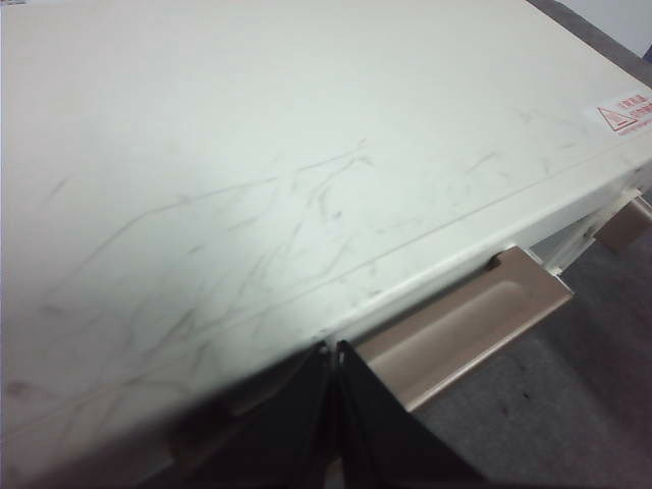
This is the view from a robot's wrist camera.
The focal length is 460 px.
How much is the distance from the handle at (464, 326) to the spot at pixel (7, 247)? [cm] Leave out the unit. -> 13.3
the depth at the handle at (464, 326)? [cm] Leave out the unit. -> 14.6
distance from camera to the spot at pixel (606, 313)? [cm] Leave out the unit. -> 42.0
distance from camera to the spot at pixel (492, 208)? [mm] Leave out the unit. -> 164
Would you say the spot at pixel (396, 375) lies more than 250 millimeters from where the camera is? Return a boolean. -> False
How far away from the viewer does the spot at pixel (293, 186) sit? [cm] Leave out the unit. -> 15.4
